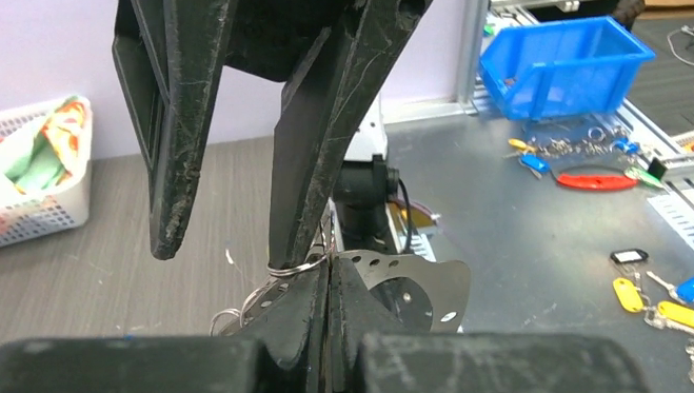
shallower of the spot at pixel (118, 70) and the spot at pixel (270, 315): The spot at pixel (270, 315)
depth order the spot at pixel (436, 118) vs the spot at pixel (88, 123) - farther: The spot at pixel (436, 118)
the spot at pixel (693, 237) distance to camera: 24.6 inches
